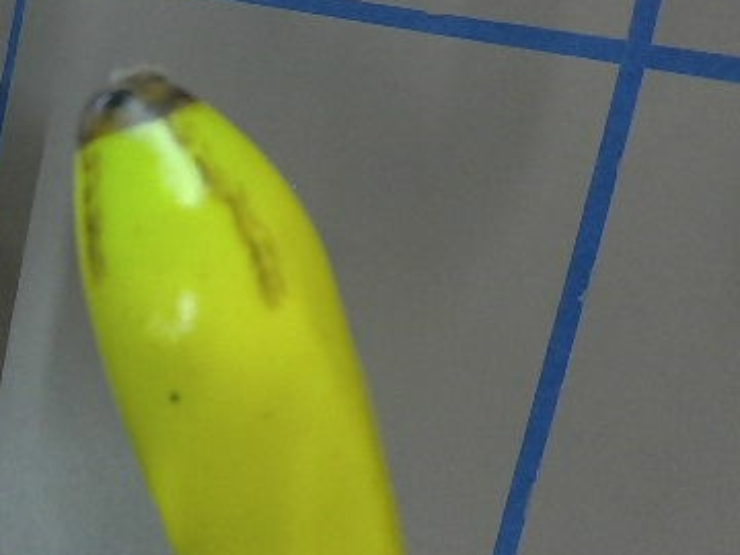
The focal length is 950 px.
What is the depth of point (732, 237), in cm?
36.9
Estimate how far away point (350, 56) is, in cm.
47.9
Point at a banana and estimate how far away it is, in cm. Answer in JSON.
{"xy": [235, 375], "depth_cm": 13.3}
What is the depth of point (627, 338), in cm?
39.2
